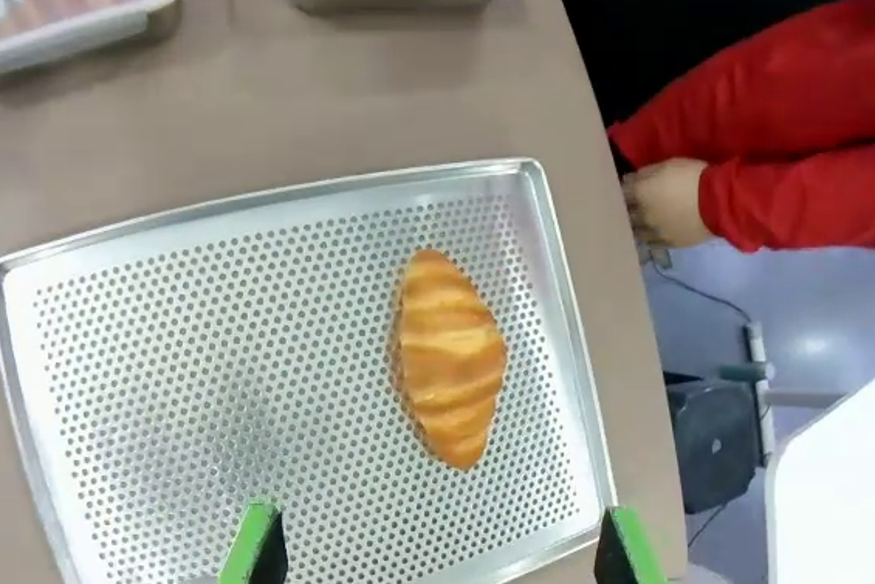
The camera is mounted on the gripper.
[request] Would a negative result for the width of the perforated tray @ (194, 355) minus the width of the bread @ (451, 344) indicate a calculation mistake?
1: yes
2: no
[reply] 1
[request] Suppose the perforated tray @ (194, 355) and a cup placed at the exact middle of the image trade positions. Which way does the cup travel, left or right?
1: right
2: left
[reply] 2
[request] Suppose two grippers wait at opposite side edges of the image. Which one, left or right, has the longer reach to the perforated tray @ (194, 355)?
1: right
2: left
[reply] 1
[request] A case fits the perforated tray @ (194, 355) snugly. Would there be room to spare if the bread @ (451, 344) were put in it instead?
1: yes
2: no
[reply] 1
